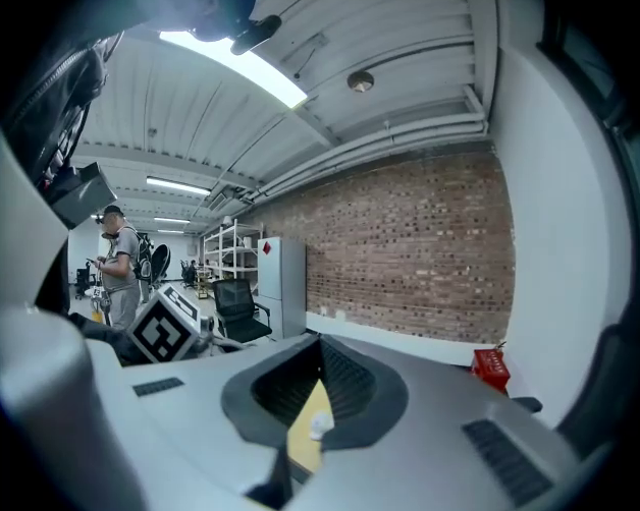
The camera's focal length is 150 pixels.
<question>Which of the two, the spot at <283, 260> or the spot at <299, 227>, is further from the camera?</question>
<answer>spot at <299, 227></answer>
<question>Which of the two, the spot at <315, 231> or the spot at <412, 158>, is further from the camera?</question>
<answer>spot at <315, 231></answer>
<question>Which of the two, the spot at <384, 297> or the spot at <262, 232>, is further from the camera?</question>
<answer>spot at <262, 232></answer>
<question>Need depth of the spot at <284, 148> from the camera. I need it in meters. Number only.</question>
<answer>1.93</answer>
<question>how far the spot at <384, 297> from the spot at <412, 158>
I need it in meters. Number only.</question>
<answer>1.63</answer>
